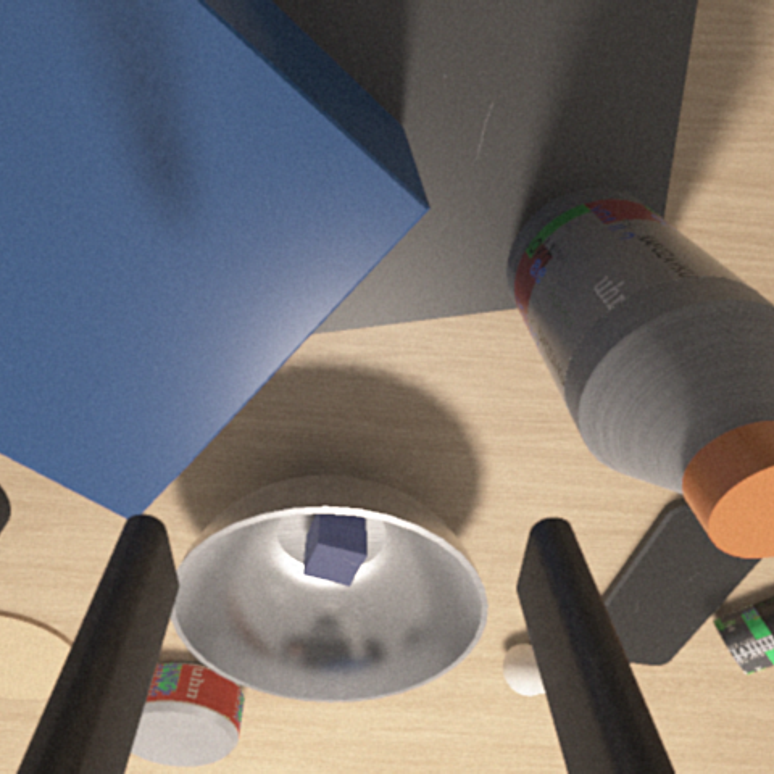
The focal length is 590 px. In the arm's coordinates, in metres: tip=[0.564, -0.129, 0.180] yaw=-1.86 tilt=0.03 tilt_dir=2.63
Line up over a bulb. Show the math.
Bulb: at (523, 669)
Spot straight below the gripper: (351, 250)
Offset right in the picture ≈ 0.111 m
Offset up in the picture ≈ -0.265 m
Picture right, in the arm's axes = (cos(yaw), sin(yaw)) = (cos(-1.86), sin(-1.86)) = (-0.285, -0.958)
Picture up, in the arm's axes = (-sin(yaw), cos(yaw)) = (0.958, -0.285)
Move = offset right × picture right + offset up × picture up = 0.111 × (-0.285, -0.958) + (-0.265) × (0.958, -0.285) = (-0.286, -0.031) m
New position = tip + move = (0.564, -0.129) + (-0.286, -0.031) = (0.278, -0.160) m
Length of the move = √((-0.286)² + (-0.031)²) = 0.288 m
Already lined up (within 0.02 m)? 0.288 ≥ 0.02, so no
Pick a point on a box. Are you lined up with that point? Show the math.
Box: at (124, 233)
Spot straight below the gripper: (351, 250)
Offset right in the picture ≈ -0.054 m
Offset up in the picture ≈ 0.040 m
Picture right, in the arm's axes = (cos(yaw), sin(yaw)) = (cos(-1.86), sin(-1.86)) = (-0.285, -0.958)
Picture up, in the arm's axes = (-sin(yaw), cos(yaw)) = (0.958, -0.285)
Move = offset right × picture right + offset up × picture up = -0.054 × (-0.285, -0.958) + 0.040 × (0.958, -0.285) = (0.054, 0.040) m
New position = tip + move = (0.564, -0.129) + (0.054, 0.040) = (0.618, -0.089) m
Length of the move = √(0.054² + 0.040²) = 0.067 m
Lined up (within 0.02 m)? 0.067 ≥ 0.02, so no
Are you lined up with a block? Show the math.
Block: at (336, 547)
Spot straight below the gripper: (351, 250)
Offset right in the picture ≈ -0.005 m
Offset up in the picture ≈ -0.144 m
Picture right, in the arm's axes = (cos(yaw), sin(yaw)) = (cos(-1.86), sin(-1.86)) = (-0.285, -0.958)
Picture up, in the arm's axes = (-sin(yaw), cos(yaw)) = (0.958, -0.285)
Move = offset right × picture right + offset up × picture up = -0.005 × (-0.285, -0.958) + (-0.144) × (0.958, -0.285) = (-0.137, 0.046) m
New position = tip + move = (0.564, -0.129) + (-0.137, 0.046) = (0.427, -0.083) m
Length of the move = √((-0.137)² + 0.046²) = 0.145 m
Lined up (within 0.02 m)? 0.145 ≥ 0.02, so no
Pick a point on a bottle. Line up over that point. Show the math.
Bottle: at (679, 371)
Spot straight below the gripper: (351, 250)
Offset right in the picture ≈ 0.080 m
Offset up in the picture ≈ 0.013 m (measured in the arm's xy plane; from this camera angle, the point appears below the landing spot)
Picture right, in the arm's axes = (cos(yaw), sin(yaw)) = (cos(-1.86), sin(-1.86)) = (-0.285, -0.958)
Picture up, in the arm's axes = (-sin(yaw), cos(yaw)) = (0.958, -0.285)
Move = offset right × picture right + offset up × picture up = 0.080 × (-0.285, -0.958) + 0.013 × (0.958, -0.285) = (-0.010, -0.080) m
New position = tip + move = (0.564, -0.129) + (-0.010, -0.080) = (0.554, -0.209) m
Length of the move = √((-0.010)² + (-0.080)²) = 0.081 m
Already lined up (within 0.02 m)? 0.081 ≥ 0.02, so no
